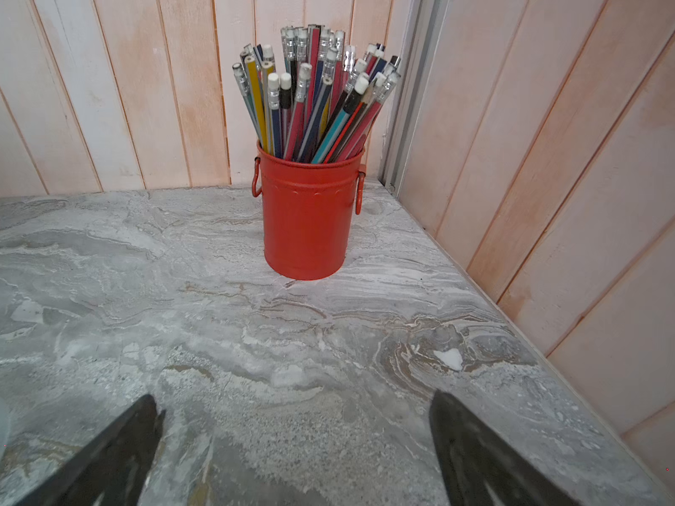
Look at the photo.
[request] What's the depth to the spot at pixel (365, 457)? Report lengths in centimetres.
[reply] 18.0
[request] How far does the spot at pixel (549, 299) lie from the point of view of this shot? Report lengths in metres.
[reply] 0.302
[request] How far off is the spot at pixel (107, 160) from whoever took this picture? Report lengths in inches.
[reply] 14.8
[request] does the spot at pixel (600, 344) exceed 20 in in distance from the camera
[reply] nope
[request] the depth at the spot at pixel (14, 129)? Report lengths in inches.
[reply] 12.7
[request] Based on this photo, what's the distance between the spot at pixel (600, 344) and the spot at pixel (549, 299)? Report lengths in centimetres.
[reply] 4.7
